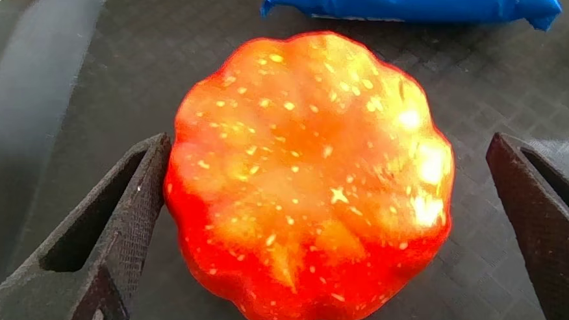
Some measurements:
Find the distance between point (177, 309) and the camera. Measure in cm. Approximately 15 centimeters
Between point (502, 237) and point (247, 249), which is further from where the shot was taken? Point (502, 237)
What is the distance between the camera and point (247, 0) in cm? Approximately 21 centimeters
